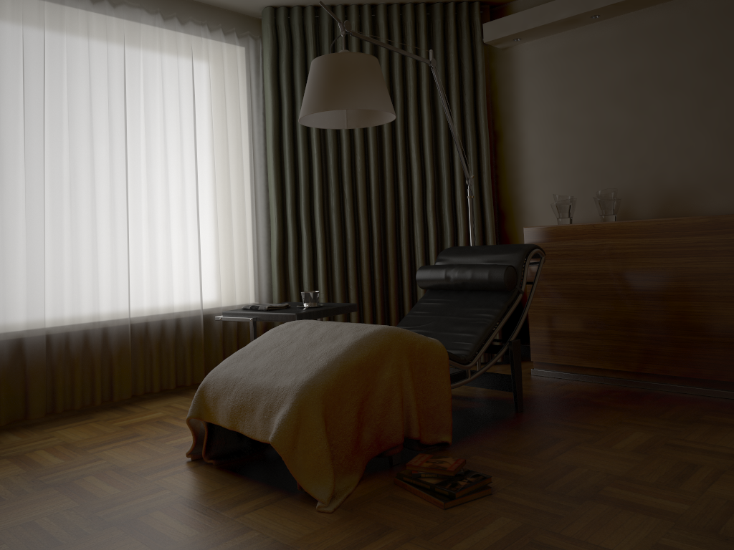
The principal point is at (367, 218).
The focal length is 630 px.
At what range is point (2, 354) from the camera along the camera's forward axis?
3.08 metres

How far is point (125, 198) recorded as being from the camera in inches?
142

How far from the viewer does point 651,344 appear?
3.33m

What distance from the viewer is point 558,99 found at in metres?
4.17

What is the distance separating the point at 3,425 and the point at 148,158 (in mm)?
1572

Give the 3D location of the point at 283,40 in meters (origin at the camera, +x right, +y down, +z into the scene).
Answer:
(-0.56, -1.20, 4.27)

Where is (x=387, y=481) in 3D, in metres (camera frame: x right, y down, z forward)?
(0.07, 0.92, 2.21)

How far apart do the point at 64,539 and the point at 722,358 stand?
2916mm

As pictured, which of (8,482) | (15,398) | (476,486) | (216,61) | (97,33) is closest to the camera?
(476,486)

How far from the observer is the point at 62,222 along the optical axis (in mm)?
3355

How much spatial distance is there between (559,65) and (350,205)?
1.65 meters

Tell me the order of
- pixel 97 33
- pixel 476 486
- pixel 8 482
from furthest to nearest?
pixel 97 33 > pixel 8 482 > pixel 476 486

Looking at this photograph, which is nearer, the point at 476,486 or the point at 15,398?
the point at 476,486

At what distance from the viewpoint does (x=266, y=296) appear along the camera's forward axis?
14.0 feet

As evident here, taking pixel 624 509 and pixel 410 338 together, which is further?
pixel 410 338

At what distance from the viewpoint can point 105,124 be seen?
3567mm

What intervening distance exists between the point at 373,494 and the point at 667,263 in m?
2.04

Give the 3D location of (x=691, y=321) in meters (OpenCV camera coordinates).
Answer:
(1.64, 0.52, 3.19)

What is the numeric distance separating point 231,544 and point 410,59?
3.30 metres

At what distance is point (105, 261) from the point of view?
3523mm

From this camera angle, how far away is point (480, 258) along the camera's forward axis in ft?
11.1

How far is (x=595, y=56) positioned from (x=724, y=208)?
1.21m

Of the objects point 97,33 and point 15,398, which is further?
point 97,33
